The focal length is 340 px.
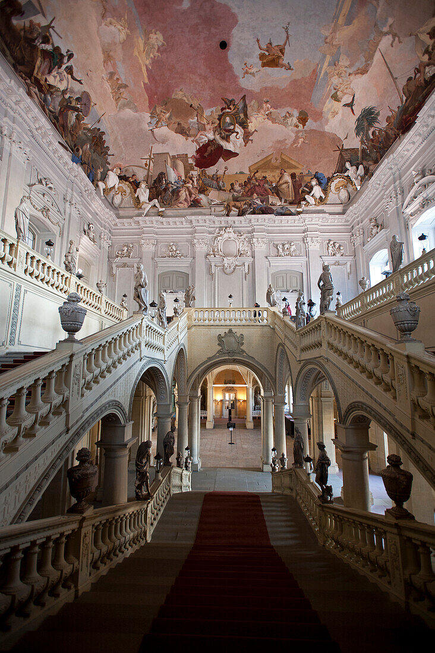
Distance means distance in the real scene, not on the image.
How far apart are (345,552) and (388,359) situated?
123 inches

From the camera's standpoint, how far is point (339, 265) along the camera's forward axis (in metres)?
21.2

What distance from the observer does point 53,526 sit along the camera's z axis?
10.7 feet

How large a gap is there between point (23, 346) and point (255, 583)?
675 centimetres

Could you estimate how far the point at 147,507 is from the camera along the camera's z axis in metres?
6.88

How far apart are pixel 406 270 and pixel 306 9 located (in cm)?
1462

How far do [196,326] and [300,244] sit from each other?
10.1 metres

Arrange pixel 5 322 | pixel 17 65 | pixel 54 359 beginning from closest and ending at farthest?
pixel 54 359 < pixel 5 322 < pixel 17 65

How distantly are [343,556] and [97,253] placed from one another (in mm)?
19069

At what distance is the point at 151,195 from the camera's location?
2178cm

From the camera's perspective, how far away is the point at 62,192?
1589 centimetres

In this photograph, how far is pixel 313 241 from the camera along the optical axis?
21422mm

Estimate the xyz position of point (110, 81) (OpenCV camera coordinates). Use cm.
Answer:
(-543, -1241, 1739)

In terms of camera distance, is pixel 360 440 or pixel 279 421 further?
pixel 279 421

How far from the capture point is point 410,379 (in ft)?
15.6

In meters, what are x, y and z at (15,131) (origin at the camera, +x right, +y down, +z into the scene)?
(-7.21, -6.96, 12.25)

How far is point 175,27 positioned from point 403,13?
33.4 feet

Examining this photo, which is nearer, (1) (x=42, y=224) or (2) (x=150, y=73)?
(1) (x=42, y=224)

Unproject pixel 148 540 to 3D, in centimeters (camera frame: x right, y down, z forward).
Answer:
(-141, 436, 700)

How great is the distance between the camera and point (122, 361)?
690cm

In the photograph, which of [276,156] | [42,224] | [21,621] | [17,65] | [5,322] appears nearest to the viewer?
[21,621]

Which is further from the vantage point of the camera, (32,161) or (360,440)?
(32,161)

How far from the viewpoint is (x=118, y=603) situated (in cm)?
313
